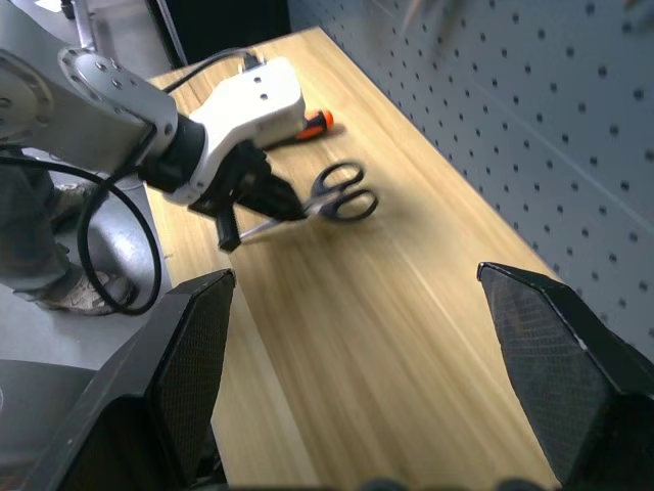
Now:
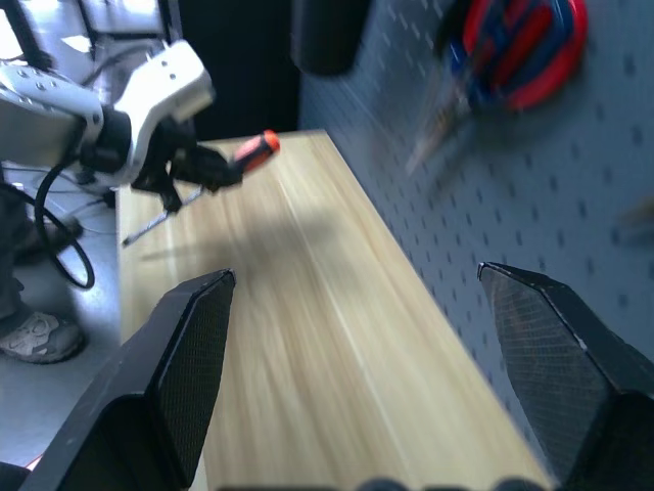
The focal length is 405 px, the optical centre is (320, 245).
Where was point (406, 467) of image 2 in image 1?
[444, 314]
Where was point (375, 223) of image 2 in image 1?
[383, 106]
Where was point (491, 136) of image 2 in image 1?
out of view
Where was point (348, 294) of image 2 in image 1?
[367, 175]
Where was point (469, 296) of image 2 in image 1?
[486, 149]
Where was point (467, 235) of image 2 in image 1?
[475, 85]
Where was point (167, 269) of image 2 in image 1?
hidden
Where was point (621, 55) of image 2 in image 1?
out of view
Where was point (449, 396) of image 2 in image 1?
[478, 249]
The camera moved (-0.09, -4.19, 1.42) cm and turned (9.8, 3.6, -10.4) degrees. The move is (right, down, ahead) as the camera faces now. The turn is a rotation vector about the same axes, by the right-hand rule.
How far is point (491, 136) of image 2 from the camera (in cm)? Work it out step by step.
Match in image 1: out of view, so can't triangulate
Estimated depth ≈ 28.2 cm
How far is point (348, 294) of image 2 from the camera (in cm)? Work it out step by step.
Match in image 1: (367, 175)
Lens distortion: small
With the camera's turn undone = (367, 175) rotated by (-9.8, -3.6, 10.4) degrees = (346, 252)
Shift in y = 252 - 294 = -42 px
Pixels from centre = 252 - 245 = 7 px
Depth = (focal length * move down - pixels from centre * move ahead) / shift = (405 * (-4.19) - 7 * 1.42) / (-42) = (-1696.95 - 9.94) / (-42) = -1706.89 / (-42) = 40.6 cm
